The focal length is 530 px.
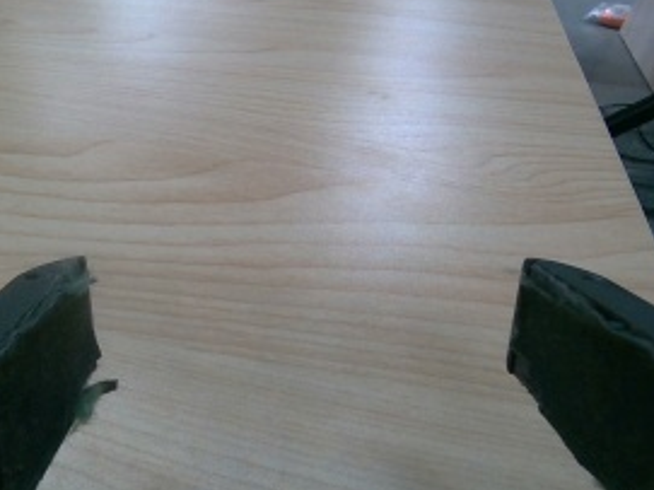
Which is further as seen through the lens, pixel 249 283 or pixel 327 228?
pixel 327 228

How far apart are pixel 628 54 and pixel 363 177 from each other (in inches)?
85.94

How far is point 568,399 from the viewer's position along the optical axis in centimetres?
8.6

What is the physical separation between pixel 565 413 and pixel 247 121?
16.8 cm

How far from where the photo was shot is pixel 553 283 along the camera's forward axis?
88 mm

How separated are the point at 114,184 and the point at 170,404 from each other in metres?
0.092

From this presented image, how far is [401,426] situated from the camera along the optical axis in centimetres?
12.9

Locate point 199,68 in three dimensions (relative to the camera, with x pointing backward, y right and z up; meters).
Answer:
(-0.247, -0.062, 0.085)

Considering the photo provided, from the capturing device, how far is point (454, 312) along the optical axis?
0.156 meters

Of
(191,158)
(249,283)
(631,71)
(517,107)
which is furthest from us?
(631,71)

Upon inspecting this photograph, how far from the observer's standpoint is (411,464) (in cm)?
12.3

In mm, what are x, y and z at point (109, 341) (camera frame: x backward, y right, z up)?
(-135, -59, -26)

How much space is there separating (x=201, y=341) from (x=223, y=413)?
22 millimetres

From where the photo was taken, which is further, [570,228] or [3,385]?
[570,228]

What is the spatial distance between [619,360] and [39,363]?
80 millimetres

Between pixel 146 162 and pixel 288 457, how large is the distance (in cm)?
12.4

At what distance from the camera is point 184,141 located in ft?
0.672

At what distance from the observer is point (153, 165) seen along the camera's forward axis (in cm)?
19.1

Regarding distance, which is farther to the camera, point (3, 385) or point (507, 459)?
point (507, 459)

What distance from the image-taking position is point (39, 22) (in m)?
0.273

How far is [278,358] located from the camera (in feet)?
0.454

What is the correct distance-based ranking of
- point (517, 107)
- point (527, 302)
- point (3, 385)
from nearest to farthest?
point (3, 385)
point (527, 302)
point (517, 107)

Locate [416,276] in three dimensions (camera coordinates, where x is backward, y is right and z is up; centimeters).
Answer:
(-16.5, 2.7, -1.0)
